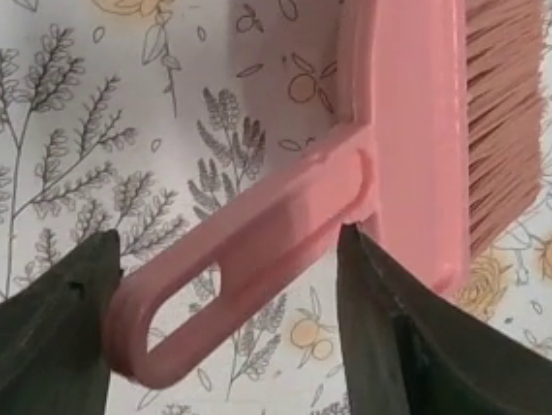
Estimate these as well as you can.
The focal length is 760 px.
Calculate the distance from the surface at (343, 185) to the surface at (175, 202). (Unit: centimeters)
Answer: 8.3 centimeters.
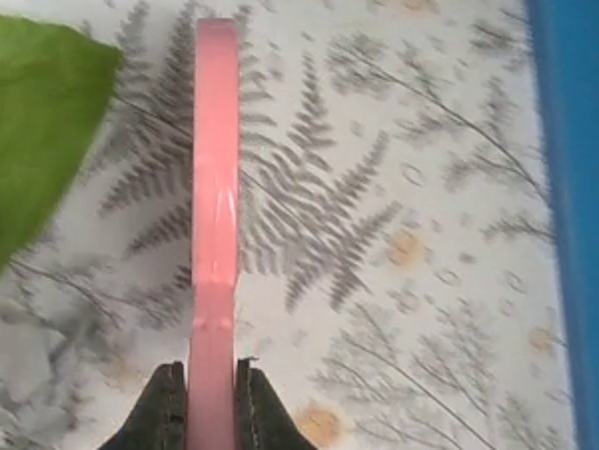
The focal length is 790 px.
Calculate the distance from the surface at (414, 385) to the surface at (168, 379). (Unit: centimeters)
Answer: 21.5 centimeters.
